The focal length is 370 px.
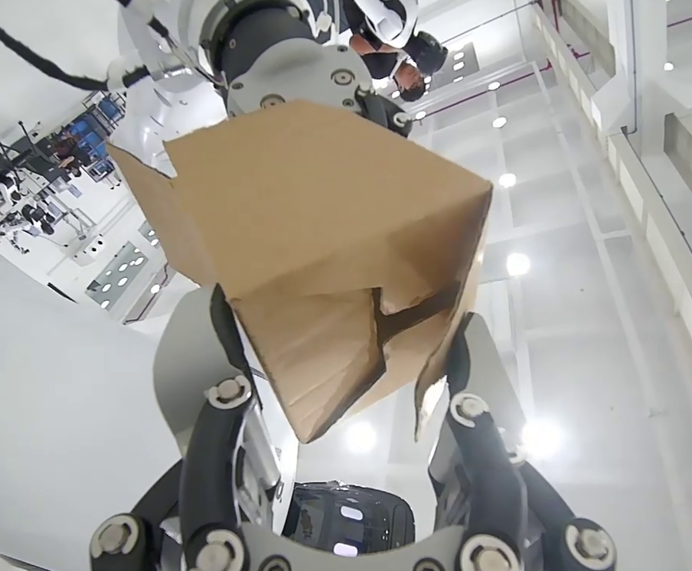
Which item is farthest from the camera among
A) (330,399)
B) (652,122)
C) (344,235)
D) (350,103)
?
(652,122)

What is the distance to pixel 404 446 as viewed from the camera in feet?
14.29

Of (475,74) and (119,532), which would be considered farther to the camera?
(475,74)

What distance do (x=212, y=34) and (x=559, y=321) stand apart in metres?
5.44

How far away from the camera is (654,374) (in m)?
3.88

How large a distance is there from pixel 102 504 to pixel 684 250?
5617 millimetres

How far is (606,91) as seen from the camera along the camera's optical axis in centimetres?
571.1

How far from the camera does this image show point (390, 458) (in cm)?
432.9

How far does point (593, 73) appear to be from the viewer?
21.467ft

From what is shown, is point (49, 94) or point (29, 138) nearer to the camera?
point (49, 94)

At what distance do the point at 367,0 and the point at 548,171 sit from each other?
214.12 inches

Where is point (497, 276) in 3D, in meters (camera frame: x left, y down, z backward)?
(-2.335, -0.134, -5.621)

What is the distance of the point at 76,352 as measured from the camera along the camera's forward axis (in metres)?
0.31

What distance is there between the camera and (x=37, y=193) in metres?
5.53

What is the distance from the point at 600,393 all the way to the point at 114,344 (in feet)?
16.37

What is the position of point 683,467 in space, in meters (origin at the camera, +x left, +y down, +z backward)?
(-3.380, 1.794, -3.277)

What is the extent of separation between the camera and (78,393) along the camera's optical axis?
0.29m

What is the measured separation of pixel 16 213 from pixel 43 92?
2118 millimetres

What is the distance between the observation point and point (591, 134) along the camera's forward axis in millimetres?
6217

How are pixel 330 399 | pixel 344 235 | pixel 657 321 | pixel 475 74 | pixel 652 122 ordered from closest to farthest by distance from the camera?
pixel 344 235
pixel 330 399
pixel 657 321
pixel 652 122
pixel 475 74

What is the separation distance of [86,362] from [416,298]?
1.068 feet

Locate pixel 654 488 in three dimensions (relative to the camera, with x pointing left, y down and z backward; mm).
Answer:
(-3098, 2012, -3288)

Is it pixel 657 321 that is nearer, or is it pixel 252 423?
pixel 252 423
